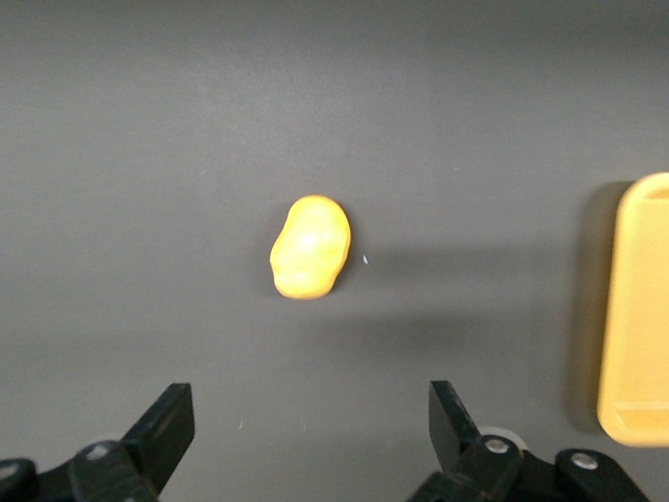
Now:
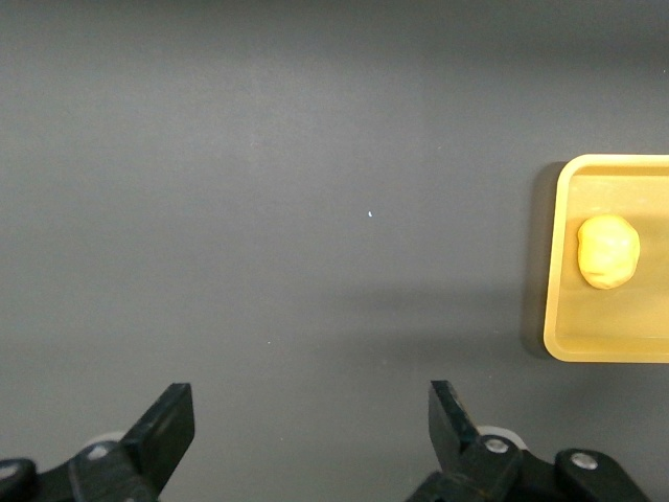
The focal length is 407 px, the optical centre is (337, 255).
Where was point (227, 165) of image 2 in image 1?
[172, 202]
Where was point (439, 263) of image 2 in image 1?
[459, 319]
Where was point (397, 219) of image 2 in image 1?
[402, 264]
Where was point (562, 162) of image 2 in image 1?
[624, 182]
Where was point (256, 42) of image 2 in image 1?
[201, 33]
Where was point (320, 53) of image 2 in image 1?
[289, 45]
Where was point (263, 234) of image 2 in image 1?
[226, 291]
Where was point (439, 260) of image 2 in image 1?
[459, 316]
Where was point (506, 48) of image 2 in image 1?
[545, 28]
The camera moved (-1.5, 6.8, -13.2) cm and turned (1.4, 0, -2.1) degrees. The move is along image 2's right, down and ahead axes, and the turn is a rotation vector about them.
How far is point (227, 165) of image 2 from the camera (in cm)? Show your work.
In image 1: (172, 202)
Lens distortion: small
With the camera's turn undone = (172, 202) rotated by (-1.4, 0, 2.1) degrees = (174, 206)
Disparity in x = 174 - 227 = -53 px
Pixels from centre = 174 - 337 = -163 px
Depth = (focal length × move right - pixels from centre × move ahead) / disparity = (407 × (-1.5) - (-163) × (-13.2)) / (-53) = (-610.5 - 2151.6) / (-53) = -2762.1 / (-53) = 52.1 cm
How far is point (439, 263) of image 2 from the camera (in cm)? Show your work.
In image 1: (459, 319)
Lens distortion: small
With the camera's turn undone = (459, 319) rotated by (-1.4, 0, 2.1) degrees = (457, 334)
Disparity in y = 334 - 263 = 71 px
Pixels from centre = 334 - 255 = 79 px
Depth = (focal length × move down - pixels from centre × move ahead) / disparity = (407 × 6.8 - 79 × (-13.2)) / 71 = (2767.6 - (-1042.8)) / 71 = 3810.4 / 71 = 53.7 cm
